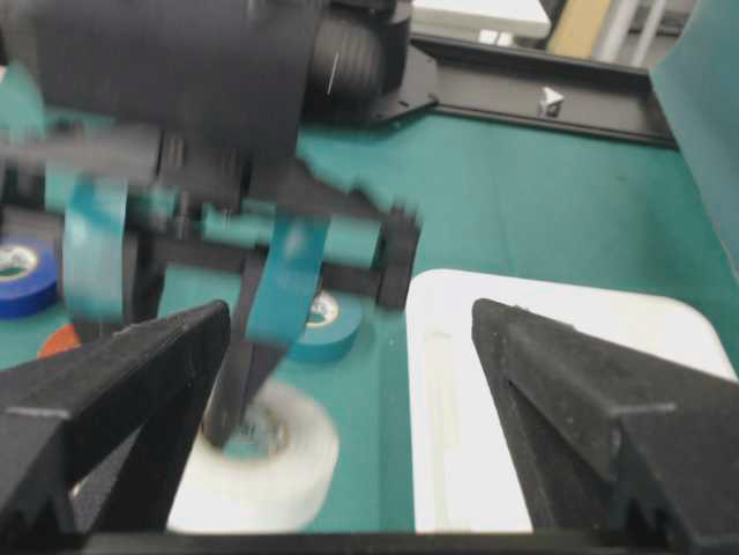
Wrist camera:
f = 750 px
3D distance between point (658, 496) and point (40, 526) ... 67 millimetres
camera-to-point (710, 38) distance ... 741 millimetres
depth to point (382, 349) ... 511 millimetres
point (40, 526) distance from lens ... 84 millimetres
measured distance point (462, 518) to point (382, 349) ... 132 millimetres
